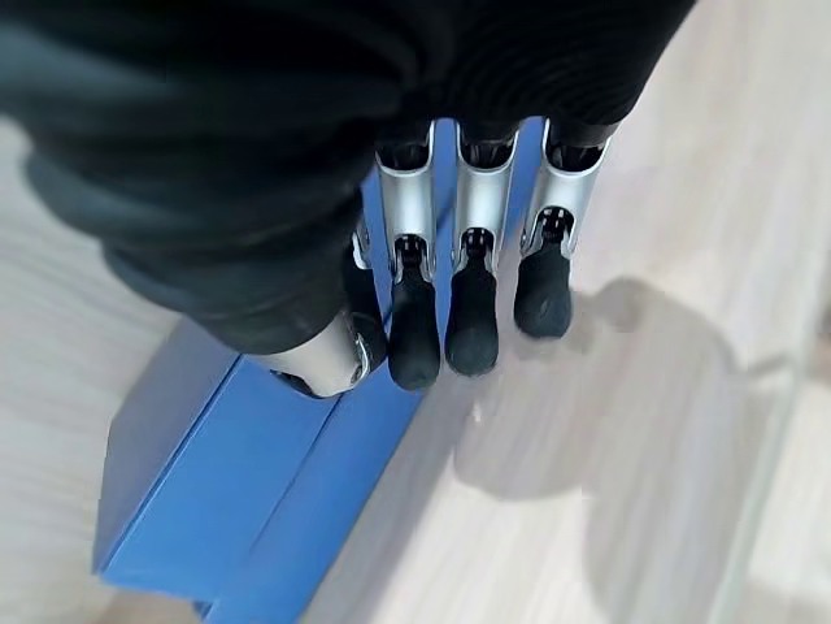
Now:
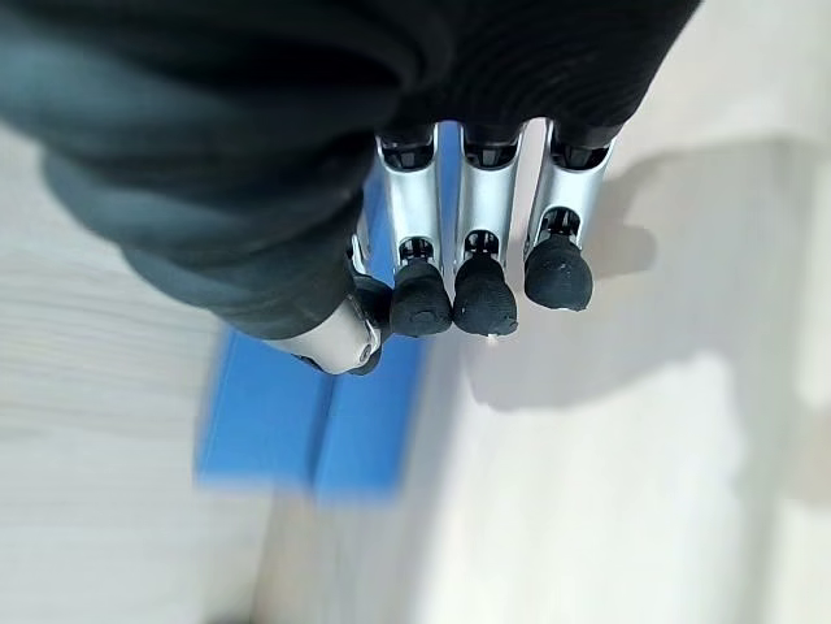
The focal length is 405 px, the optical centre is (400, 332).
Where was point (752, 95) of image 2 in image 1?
[790, 332]
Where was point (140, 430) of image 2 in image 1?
[50, 411]
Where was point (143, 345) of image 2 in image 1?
[90, 321]
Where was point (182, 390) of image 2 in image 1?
[114, 381]
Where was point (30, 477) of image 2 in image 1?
out of view
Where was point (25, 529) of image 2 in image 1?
out of view
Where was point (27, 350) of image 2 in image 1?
out of view
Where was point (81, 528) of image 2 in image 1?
out of view
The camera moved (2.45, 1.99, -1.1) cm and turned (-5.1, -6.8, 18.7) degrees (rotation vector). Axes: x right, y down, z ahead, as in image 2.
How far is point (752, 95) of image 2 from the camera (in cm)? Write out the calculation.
Match in image 1: (790, 332)
Lens distortion: small
With the camera's turn undone = (790, 332) rotated by (5.1, 6.8, -18.7) degrees = (872, 140)
Shift in x = 872 − 752 = 120 px
Pixels from centre = 872 − 400 = 472 px
Depth = (focal length × move right − pixels from centre × move ahead) / shift = (405 × 2.45 − 472 × (-1.1)) / 120 = (992.25 − (-519.2)) / 120 = 1511.45 / 120 = 12.6 cm
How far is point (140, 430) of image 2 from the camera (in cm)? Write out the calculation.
Match in image 1: (50, 411)
Lens distortion: small
With the camera's turn undone = (50, 411) rotated by (5.1, 6.8, -18.7) degrees = (165, 459)
Shift in y = 459 − 430 = 29 px
Pixels from centre = 459 − 332 = 127 px
Depth = (focal length × move down − pixels from centre × move ahead) / shift = (405 × 1.99 − 127 × (-1.1)) / 29 = (805.95 − (-139.7)) / 29 = 945.65 / 29 = 32.6 cm
